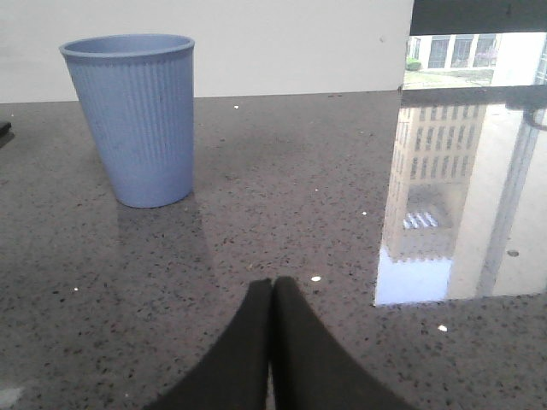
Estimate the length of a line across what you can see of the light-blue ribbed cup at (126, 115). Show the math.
Real size ~ 12.1 cm
Opposite edges: (126, 35), (126, 204)
Size in the image = 204 - 35 = 169 px
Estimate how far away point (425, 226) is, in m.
0.275
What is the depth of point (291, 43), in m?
0.544
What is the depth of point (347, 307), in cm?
21.0
